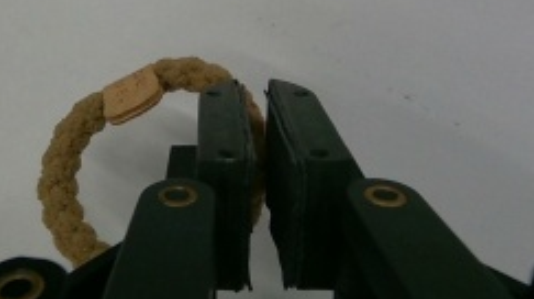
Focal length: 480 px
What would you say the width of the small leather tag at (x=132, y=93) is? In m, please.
0.013 meters
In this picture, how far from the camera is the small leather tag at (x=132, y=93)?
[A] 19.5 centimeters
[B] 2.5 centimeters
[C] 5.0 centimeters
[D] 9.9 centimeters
D
